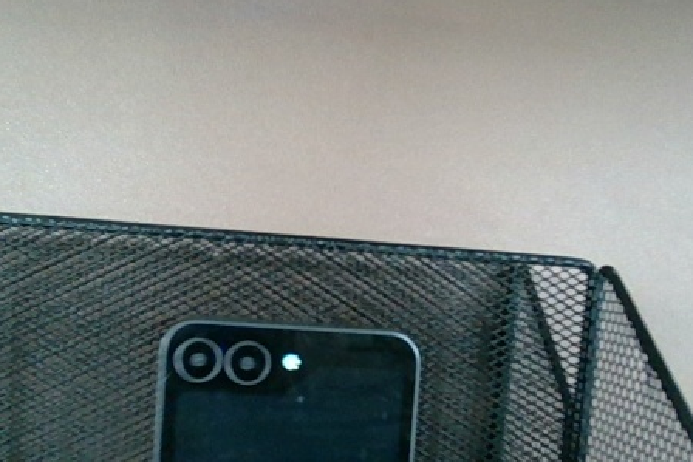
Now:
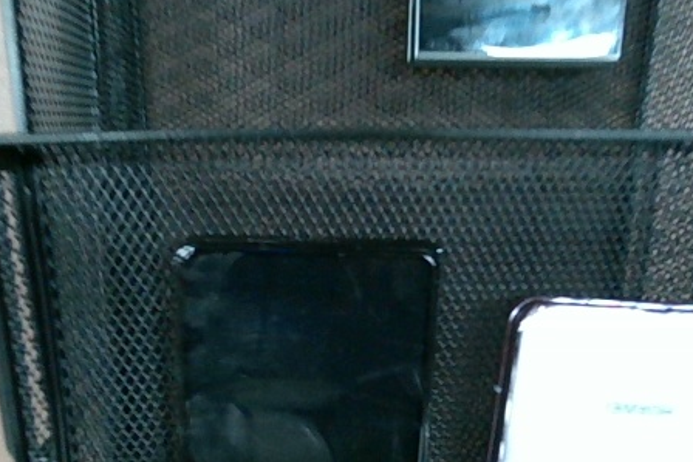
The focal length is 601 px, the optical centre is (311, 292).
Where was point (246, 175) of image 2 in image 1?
out of view
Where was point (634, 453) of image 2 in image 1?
out of view
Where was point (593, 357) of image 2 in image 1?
out of view
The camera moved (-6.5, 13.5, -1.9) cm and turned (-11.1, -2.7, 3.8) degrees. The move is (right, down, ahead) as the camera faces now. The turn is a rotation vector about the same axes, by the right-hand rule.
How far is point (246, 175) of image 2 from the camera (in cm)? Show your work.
Same point in image 1: out of view, so can't triangulate
Depth by eye ≈ 28.6 cm
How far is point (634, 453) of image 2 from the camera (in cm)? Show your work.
Same point in image 1: out of view, so can't triangulate
Depth by eye ≈ 17.1 cm
